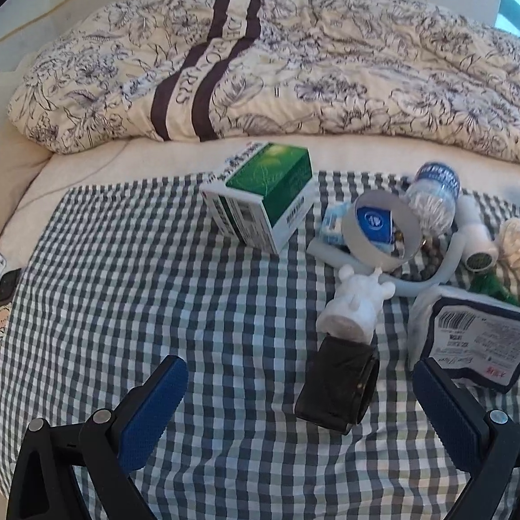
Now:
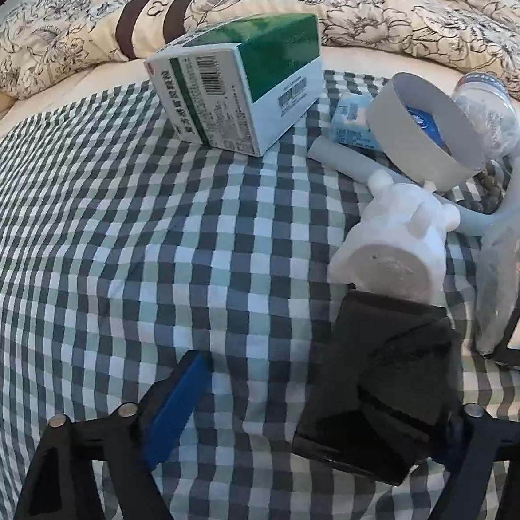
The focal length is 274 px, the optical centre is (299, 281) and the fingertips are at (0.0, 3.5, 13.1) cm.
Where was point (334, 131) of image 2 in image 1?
[322, 235]
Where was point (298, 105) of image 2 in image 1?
[299, 214]
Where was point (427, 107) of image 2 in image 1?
[386, 207]
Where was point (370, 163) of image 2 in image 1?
[344, 256]
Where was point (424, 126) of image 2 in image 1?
[380, 227]
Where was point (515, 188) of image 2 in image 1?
[448, 258]
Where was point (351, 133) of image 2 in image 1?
[331, 237]
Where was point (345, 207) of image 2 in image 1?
[327, 287]
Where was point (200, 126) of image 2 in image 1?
[239, 233]
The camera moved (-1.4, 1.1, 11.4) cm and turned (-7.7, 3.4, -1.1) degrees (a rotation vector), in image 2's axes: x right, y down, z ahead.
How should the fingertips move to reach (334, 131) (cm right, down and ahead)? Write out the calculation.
In image 1: (322, 235)
Lens distortion: too large to triangulate
Estimated depth ~ 14.8 cm
Right of the camera ~ 2.2 cm
Down from the camera ~ -9.2 cm
Offset = (right, down, depth) - fingertips = (2.2, -9.2, 14.8) - (0.0, 3.5, 13.1) = (2.2, -12.7, 1.7) cm
Would closing now pinch that exact spot? no
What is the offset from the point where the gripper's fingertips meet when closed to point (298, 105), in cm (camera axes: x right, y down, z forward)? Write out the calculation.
In image 1: (299, 214)
Lens distortion: too large to triangulate
Estimated depth ~ 15.7 cm
Right of the camera ~ -0.1 cm
Down from the camera ~ -11.8 cm
Offset = (right, down, depth) - fingertips = (-0.1, -11.8, 15.7) - (0.0, 3.5, 13.1) = (-0.1, -15.3, 2.6) cm
Would closing now pinch that exact spot? no
